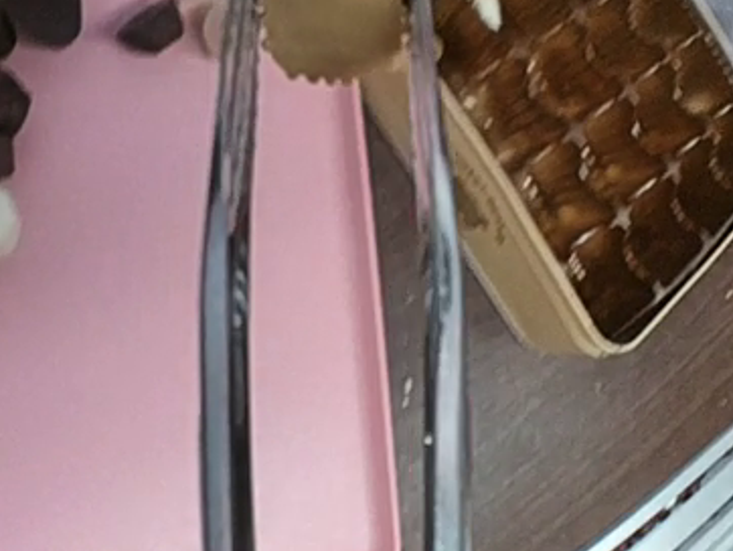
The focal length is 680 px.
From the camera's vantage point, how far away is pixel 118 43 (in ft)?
0.879

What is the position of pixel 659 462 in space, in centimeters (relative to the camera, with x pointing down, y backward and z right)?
(10.4, -34.9, 16.5)

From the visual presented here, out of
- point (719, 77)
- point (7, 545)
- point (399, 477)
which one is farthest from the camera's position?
point (719, 77)

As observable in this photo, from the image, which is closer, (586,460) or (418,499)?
(418,499)

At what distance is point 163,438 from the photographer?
26.1 centimetres

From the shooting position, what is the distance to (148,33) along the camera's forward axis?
0.255m

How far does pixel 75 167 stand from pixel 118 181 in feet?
0.062

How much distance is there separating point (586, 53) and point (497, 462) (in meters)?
0.199

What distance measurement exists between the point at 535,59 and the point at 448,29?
48mm

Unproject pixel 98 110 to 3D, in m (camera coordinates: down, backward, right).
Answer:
(-0.069, -0.263, -0.111)

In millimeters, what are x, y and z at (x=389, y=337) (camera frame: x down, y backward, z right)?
(27, -301, 10)

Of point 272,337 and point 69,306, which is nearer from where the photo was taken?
point 69,306

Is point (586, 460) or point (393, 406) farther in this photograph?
point (586, 460)

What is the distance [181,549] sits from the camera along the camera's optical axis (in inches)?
10.16

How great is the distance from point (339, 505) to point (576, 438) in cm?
12.9

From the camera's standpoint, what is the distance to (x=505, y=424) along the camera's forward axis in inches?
12.48

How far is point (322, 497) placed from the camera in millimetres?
280

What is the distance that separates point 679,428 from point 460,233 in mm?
179

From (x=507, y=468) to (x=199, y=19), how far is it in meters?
0.252

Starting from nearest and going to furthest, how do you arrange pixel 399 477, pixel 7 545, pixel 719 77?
1. pixel 7 545
2. pixel 399 477
3. pixel 719 77

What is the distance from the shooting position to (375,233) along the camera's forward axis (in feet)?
0.994

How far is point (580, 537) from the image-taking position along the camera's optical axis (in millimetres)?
327

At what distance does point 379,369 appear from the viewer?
28.3cm
